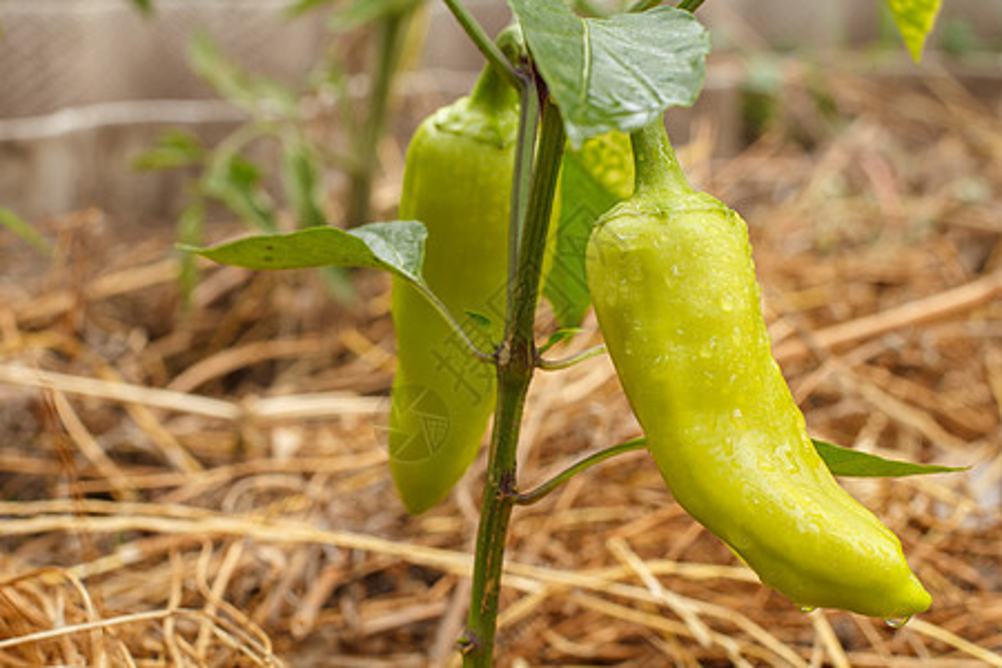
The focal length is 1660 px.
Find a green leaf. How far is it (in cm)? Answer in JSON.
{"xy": [330, 250], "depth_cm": 42.1}
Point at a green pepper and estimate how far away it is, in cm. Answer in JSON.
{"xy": [729, 395], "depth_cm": 39.9}
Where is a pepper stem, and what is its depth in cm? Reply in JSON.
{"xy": [655, 163], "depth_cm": 40.4}
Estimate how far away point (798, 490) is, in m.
0.398
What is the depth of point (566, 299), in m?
0.496
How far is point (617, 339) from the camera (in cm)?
39.5
